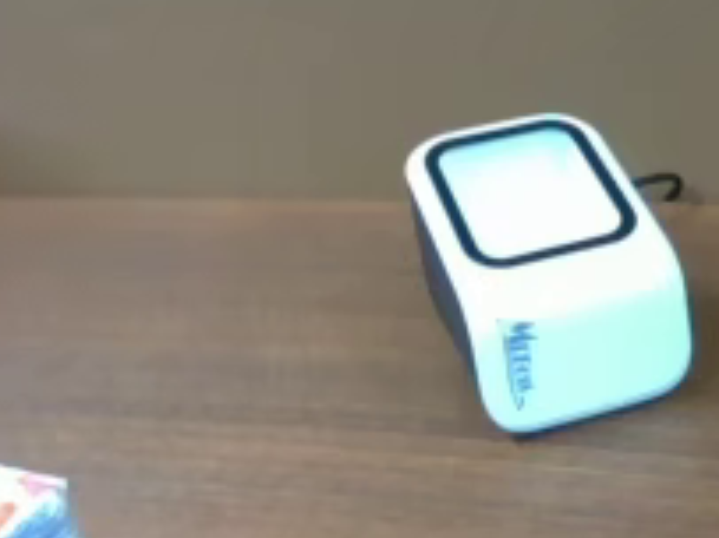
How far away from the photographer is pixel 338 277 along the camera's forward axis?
0.61 meters

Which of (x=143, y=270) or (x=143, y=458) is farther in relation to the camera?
(x=143, y=270)

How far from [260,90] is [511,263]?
0.29m

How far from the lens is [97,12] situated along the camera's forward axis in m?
0.71

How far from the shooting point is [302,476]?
0.45m

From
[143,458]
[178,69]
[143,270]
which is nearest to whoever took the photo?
[143,458]

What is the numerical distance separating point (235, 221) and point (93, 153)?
0.12 meters

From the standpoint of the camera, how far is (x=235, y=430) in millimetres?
492

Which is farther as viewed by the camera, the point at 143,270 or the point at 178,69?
the point at 178,69

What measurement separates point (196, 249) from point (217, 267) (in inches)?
1.20

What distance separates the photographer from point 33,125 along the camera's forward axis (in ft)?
2.52

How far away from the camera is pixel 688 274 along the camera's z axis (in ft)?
1.78

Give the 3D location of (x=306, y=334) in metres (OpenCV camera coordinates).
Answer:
(-0.023, 0.031, 0.559)

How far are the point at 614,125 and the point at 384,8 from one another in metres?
0.14

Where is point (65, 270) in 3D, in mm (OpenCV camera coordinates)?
(-159, 1, 675)

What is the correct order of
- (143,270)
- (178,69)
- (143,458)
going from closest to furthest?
1. (143,458)
2. (143,270)
3. (178,69)

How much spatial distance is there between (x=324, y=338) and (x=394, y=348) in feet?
0.13

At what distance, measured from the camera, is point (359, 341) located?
543 mm

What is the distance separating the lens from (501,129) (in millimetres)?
502

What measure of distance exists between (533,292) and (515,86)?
0.22m

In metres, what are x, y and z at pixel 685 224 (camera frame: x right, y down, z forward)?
(0.174, -0.023, 0.592)

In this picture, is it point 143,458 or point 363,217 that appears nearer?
point 143,458

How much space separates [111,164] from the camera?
0.76 metres
